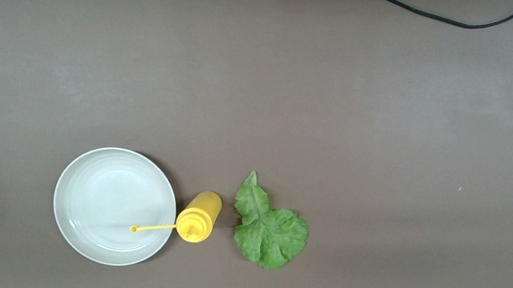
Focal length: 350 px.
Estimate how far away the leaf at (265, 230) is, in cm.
61.5
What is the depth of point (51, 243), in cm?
59.5
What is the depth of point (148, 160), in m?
0.554
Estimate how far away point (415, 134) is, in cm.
59.1
